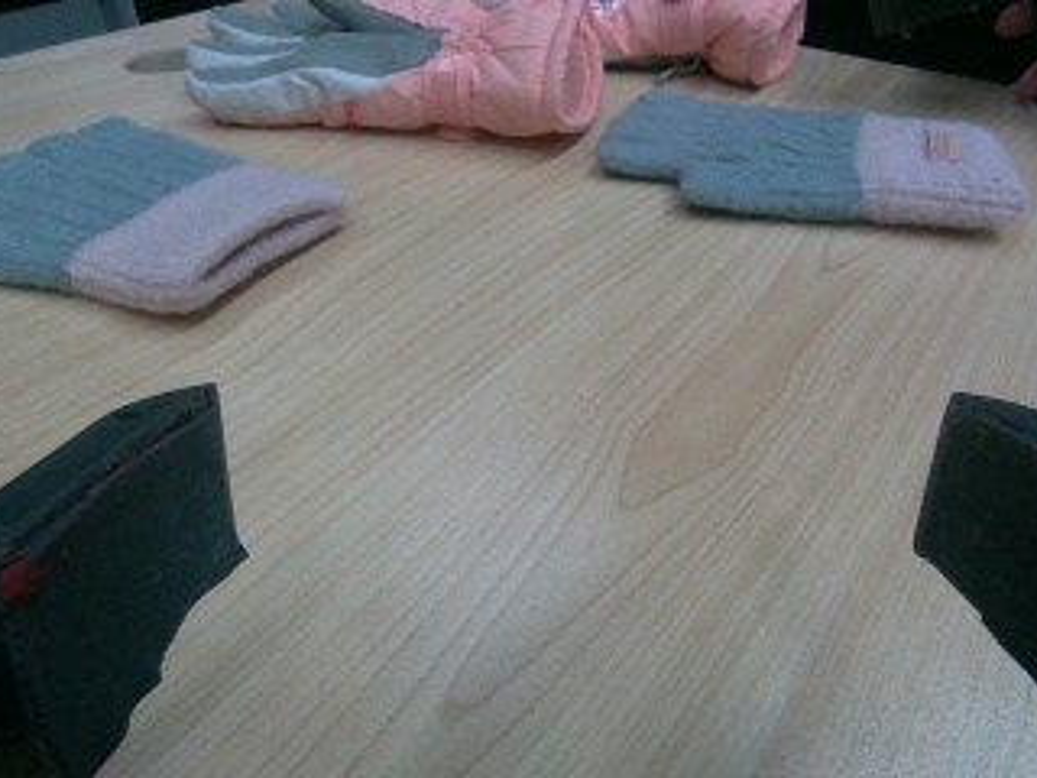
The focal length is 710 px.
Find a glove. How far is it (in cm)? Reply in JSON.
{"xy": [811, 166], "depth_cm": 26.5}
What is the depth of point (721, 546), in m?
0.15
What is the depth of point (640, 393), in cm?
18.9
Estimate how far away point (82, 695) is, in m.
0.06
